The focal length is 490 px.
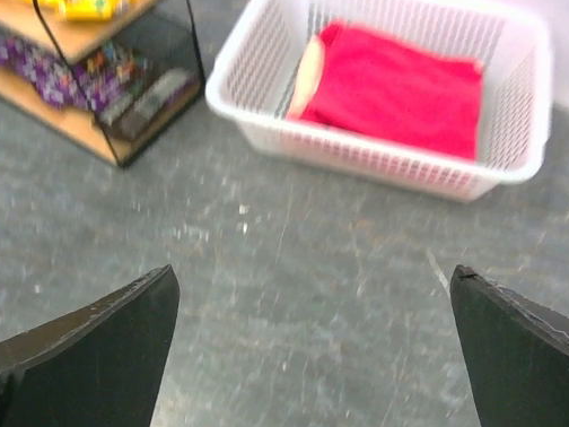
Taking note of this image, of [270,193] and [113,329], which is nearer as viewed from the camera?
[113,329]

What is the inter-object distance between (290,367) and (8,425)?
16.22 inches

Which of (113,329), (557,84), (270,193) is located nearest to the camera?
(113,329)

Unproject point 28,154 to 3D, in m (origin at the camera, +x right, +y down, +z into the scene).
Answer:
(-0.308, -0.071, 0.612)

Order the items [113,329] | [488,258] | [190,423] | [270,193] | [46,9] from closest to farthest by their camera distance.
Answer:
[113,329], [190,423], [46,9], [488,258], [270,193]

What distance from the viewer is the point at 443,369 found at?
0.455 m

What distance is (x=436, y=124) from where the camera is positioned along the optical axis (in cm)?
54.7

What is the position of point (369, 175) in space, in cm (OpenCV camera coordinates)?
(9.9, -4.4, 56.1)

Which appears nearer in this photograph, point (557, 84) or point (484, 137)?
point (484, 137)

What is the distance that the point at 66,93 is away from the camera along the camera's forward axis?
0.617 meters

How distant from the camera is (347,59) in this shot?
23.73 inches

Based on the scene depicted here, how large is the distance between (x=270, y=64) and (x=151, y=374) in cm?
53.4

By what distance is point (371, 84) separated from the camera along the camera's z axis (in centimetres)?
57.9

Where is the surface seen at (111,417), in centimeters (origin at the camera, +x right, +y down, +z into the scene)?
(-3.6, 4.3, 10.4)

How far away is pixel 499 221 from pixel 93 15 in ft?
1.527

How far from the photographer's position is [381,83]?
1.904 ft

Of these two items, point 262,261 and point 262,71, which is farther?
point 262,71

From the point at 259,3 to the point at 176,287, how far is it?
51.3 cm

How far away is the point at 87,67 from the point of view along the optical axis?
0.633m

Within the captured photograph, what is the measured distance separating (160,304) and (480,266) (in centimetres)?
44.9

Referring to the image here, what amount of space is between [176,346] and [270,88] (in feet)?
1.070

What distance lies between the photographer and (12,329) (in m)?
0.496

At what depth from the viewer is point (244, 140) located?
61.2cm
